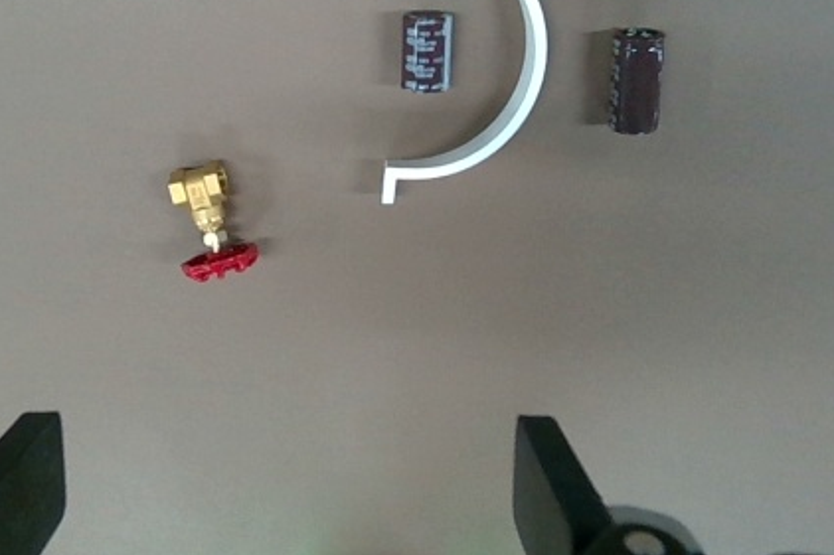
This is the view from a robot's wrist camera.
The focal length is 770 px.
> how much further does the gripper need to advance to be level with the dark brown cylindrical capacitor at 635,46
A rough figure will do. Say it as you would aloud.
Three hundred three millimetres
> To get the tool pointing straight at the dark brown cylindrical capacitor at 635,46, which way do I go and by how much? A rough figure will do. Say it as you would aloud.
One hundred eighty-eight millimetres to the right and one hundred nine millimetres up
